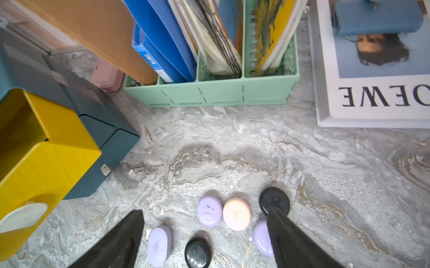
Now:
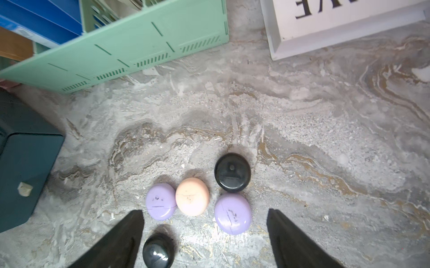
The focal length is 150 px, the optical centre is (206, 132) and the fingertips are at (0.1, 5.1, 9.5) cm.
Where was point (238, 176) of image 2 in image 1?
[280, 207]
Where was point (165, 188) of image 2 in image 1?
[215, 200]
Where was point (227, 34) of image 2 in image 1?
[286, 100]
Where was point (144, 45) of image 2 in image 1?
[227, 94]
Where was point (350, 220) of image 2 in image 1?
out of view
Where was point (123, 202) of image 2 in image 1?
[174, 202]
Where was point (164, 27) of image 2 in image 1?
[248, 88]
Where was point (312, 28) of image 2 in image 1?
[354, 115]
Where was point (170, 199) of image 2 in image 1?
[219, 210]
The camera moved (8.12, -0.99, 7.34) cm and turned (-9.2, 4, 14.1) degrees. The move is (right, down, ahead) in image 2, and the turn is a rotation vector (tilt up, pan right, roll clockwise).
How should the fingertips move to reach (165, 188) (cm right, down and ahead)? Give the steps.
In image 1: (215, 200)
Lens distortion: small
With the camera's turn undone = (215, 200) rotated by (9.2, -4, -14.1) degrees = (217, 170)
Shift in x = 217 - 165 = 52 px
Pixels from centre = 217 - 206 = 11 px
Depth = (focal length * move right - pixels from centre * move ahead) / shift = (150 * 8.12 - 11 * 7.34) / 52 = (1218 - 80.74) / 52 = 1137.26 / 52 = 21.9 cm
Right of the camera ~ -6.0 cm
Down from the camera ~ 7.6 cm
Offset = (right, down, depth) - fingertips = (-6.0, 7.6, 21.9) - (0.1, 5.1, 9.5) = (-6.1, 2.5, 12.4) cm
If I closed now, would that point be between the fingertips? no
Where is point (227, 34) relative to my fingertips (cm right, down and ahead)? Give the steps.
In image 1: (286, 100)
Lens distortion: small
With the camera's turn undone = (286, 100) rotated by (9.2, -4, -14.1) degrees = (264, 57)
Shift in x = 264 - 227 = 37 px
Pixels from centre = 264 - 206 = 58 px
Depth = (focal length * move right - pixels from centre * move ahead) / shift = (150 * 8.12 - 58 * 7.34) / 37 = (1218 - 425.72) / 37 = 792.28 / 37 = 21.4 cm
Right of the camera ~ 3.0 cm
Down from the camera ~ -12.9 cm
Offset = (right, down, depth) - fingertips = (3.0, -12.9, 21.4) - (0.1, 5.1, 9.5) = (2.9, -18.0, 11.9) cm
If I closed now, would that point be between the fingertips? no
